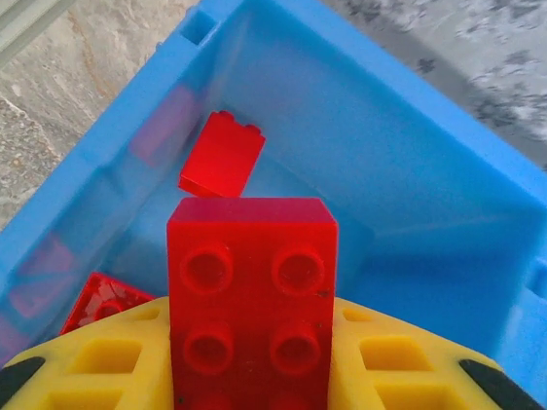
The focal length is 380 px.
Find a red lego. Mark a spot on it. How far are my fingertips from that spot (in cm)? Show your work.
Where the fingertips would meet: at (249, 320), depth ≈ 9.3 cm
Red lego: at (253, 261), depth ≈ 6.6 cm
Ahead = object depth - fingertip depth = 6.6 - 9.3 = -2.7 cm
Right of the fingertips ≈ 0.0 cm
Down from the fingertips ≈ -2.1 cm
Distance = sqrt(ahead^2 + right^2 + down^2) = sqrt((-2.7)^2 + 0.0^2 + (-2.1)^2) = 3.4 cm
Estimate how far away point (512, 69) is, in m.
0.223
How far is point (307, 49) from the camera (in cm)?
13.6
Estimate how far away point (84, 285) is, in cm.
18.8
